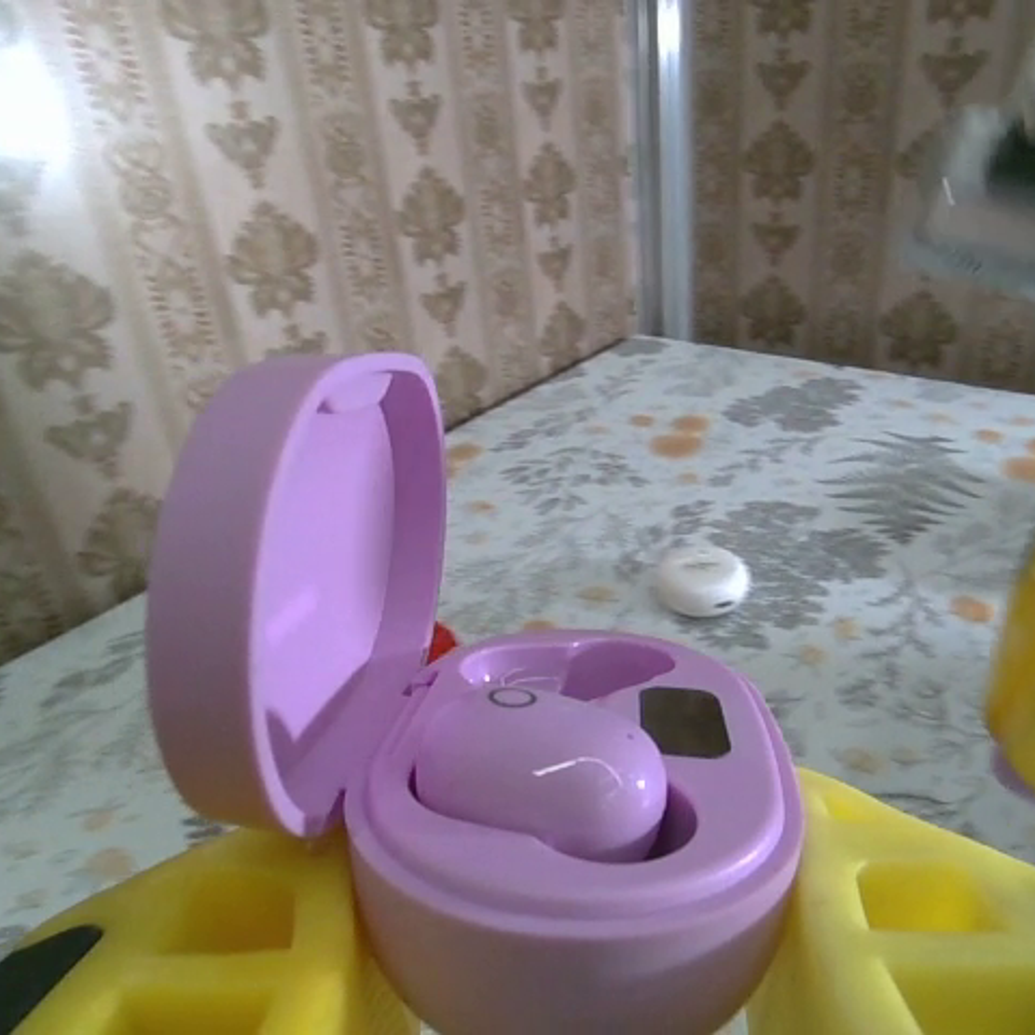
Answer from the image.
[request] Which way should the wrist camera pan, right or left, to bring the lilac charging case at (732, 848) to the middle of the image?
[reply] right
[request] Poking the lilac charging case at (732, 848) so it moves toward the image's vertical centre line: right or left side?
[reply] right
